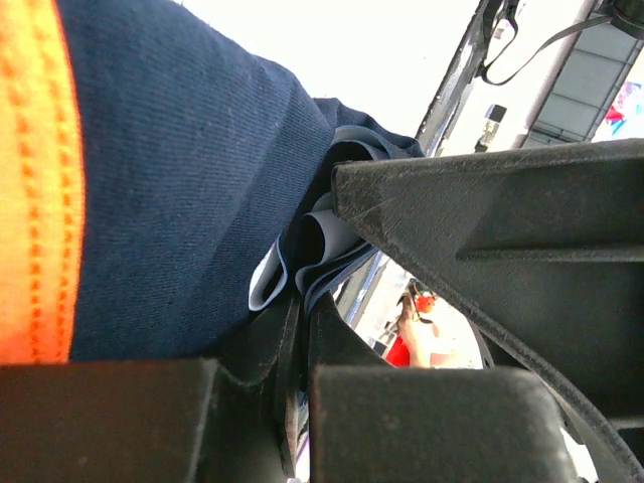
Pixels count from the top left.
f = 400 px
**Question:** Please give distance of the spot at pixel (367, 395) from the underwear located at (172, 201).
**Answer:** approx. 44 mm

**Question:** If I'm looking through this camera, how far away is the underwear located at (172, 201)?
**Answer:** approx. 60 mm

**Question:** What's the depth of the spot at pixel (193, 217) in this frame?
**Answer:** approx. 66 mm

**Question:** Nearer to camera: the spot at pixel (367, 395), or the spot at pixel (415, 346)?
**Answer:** the spot at pixel (367, 395)

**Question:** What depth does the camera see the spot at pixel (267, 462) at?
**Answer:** approx. 66 mm

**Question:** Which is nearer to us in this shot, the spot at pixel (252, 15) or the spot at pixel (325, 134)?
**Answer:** the spot at pixel (252, 15)

